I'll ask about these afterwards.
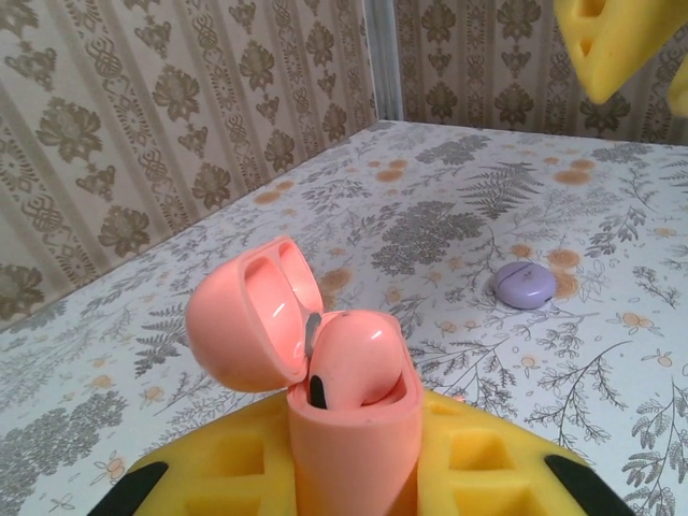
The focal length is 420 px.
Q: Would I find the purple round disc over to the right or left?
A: right
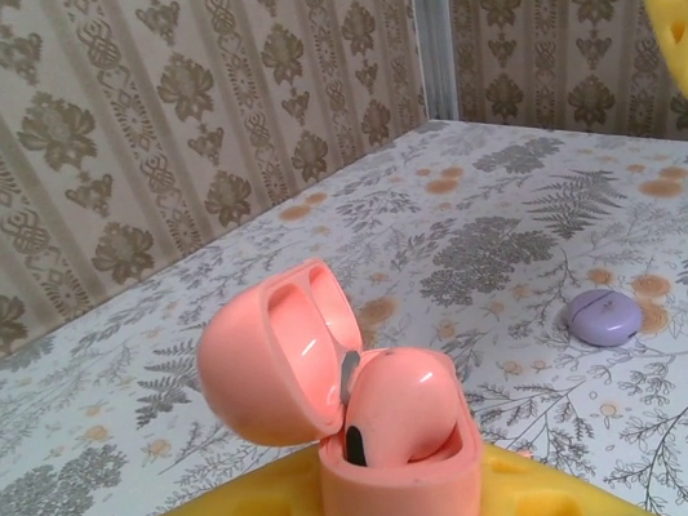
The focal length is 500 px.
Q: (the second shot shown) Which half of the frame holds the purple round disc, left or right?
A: right
